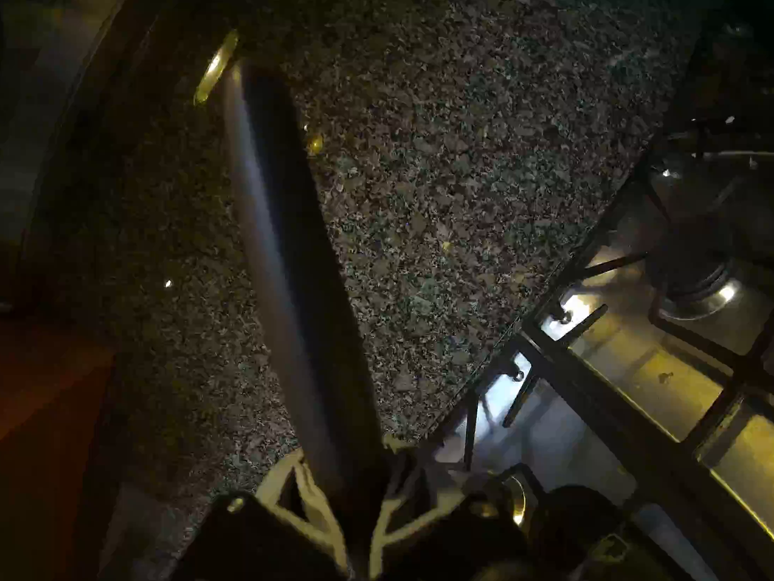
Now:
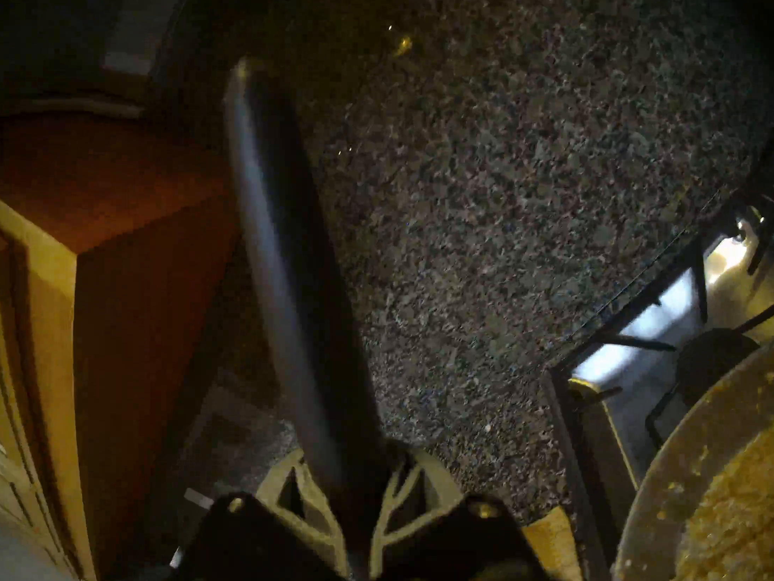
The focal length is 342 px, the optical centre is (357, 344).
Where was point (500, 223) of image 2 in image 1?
hidden
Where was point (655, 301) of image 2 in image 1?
[440, 444]
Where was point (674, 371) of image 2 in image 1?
hidden
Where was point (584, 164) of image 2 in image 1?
[373, 333]
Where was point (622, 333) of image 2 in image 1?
hidden
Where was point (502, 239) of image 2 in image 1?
hidden
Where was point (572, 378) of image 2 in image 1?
hidden
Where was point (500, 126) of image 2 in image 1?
hidden
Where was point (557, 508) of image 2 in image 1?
out of view
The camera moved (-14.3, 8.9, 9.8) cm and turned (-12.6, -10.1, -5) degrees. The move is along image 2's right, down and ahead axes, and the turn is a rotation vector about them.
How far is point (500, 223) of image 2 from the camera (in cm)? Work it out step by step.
Match in image 1: hidden, so can't triangulate
Estimated depth ≈ 39.0 cm
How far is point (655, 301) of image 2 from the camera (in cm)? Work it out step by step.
Match in image 1: (440, 444)
Lens distortion: too large to triangulate
Estimated depth ≈ 31.7 cm
